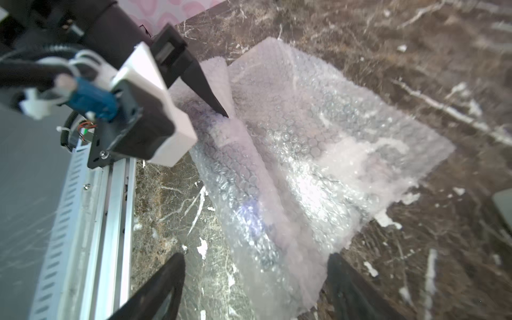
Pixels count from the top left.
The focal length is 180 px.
Question: How much approach distance remains between the fingertips and the bubble wrap at [313, 155] in centimetres?
Answer: Something like 12.7 cm.

Question: Which way should you move, and how far in each direction, so you point directly at the bubble wrap at [313, 155] in centimetres?
Answer: Needs 6.7 cm to the right and 0.0 cm up to point at the bubble wrap at [313, 155].

